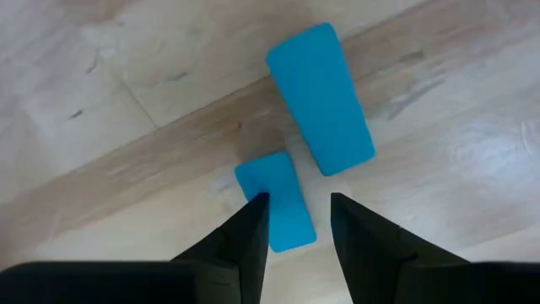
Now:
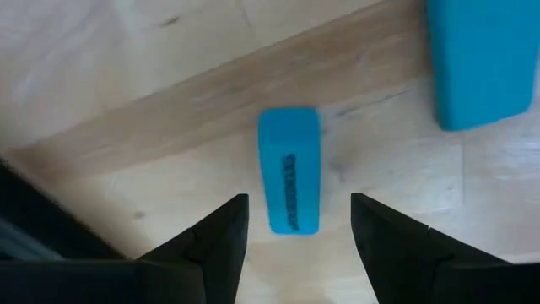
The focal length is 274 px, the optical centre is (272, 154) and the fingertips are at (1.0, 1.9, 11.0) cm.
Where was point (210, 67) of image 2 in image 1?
[115, 148]
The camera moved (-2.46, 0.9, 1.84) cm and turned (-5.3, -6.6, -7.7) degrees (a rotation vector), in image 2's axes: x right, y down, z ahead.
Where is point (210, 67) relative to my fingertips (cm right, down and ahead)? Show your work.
Match in image 1: (115, 148)
Lens distortion: small
With the camera's turn undone = (115, 148) rotated by (5.3, 6.6, 7.7) degrees = (157, 106)
Parallax in x = 157 − 210 = -53 px
Pixels from centre = 157 − 272 = -115 px
Depth = (focal length × move right − pixels from centre × move ahead) ÷ parallax = (274 × (-2.46) − (-115) × 1.84) ÷ (-53) = (-674.04 − (-211.6)) ÷ (-53) = -462.44 ÷ (-53) = 8.7 cm
Right of the camera = (x − centre x) × depth ÷ focal length = (210 − 272) × 8.7 ÷ 274 = -2.0 cm
Down from the camera = (y − centre y) × depth ÷ focal length = (67 − 154) × 8.7 ÷ 274 = -2.8 cm
Offset = (right, down, depth) − fingertips = (-2.0, -2.8, 8.7) − (1.0, 1.9, 11.0) = (-3.0, -4.7, -2.3) cm
Between the fingers? no
